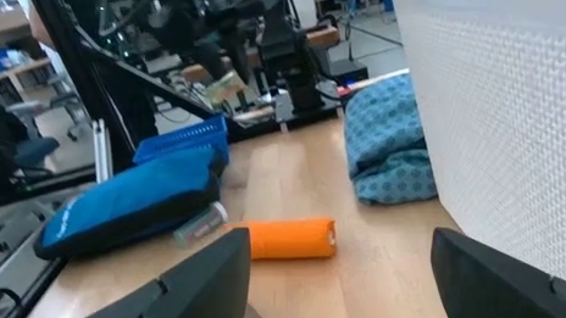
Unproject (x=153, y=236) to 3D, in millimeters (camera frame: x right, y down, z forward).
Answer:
(-162, 99, 503)

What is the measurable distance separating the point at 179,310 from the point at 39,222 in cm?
351.2

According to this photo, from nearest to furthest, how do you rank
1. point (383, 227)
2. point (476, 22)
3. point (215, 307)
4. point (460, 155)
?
point (215, 307) < point (476, 22) < point (460, 155) < point (383, 227)

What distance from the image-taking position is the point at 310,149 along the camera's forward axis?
61.8 cm

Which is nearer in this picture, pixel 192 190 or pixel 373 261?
pixel 373 261

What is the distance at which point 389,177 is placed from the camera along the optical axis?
41.2 centimetres

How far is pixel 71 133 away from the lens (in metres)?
4.413

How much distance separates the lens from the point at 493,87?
19.7 cm

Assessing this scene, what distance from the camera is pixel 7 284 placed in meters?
0.488

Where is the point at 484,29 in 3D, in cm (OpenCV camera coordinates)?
(9.7, -6.2, 18.6)

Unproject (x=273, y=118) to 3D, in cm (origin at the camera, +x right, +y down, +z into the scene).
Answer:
(-1.5, -7.4, 74.7)

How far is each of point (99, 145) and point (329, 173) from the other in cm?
42.7

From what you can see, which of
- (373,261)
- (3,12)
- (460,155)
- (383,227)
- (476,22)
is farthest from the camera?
(3,12)

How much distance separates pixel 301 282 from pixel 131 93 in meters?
0.541

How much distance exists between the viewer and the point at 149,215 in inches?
18.46

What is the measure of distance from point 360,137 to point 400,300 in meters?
0.228

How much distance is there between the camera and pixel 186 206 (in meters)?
0.473

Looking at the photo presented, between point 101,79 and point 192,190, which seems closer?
point 192,190

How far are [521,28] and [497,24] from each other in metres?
0.018

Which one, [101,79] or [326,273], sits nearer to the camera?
[326,273]

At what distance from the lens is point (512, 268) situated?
7.5cm

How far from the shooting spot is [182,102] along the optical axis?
2.380 feet

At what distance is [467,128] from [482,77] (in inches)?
2.14
